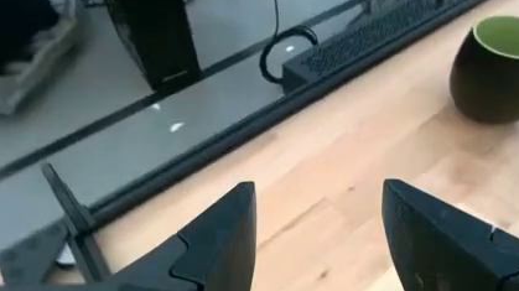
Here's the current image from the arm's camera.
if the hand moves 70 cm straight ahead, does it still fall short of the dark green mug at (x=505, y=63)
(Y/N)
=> N
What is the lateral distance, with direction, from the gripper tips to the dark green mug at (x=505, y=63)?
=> 21.9 cm right
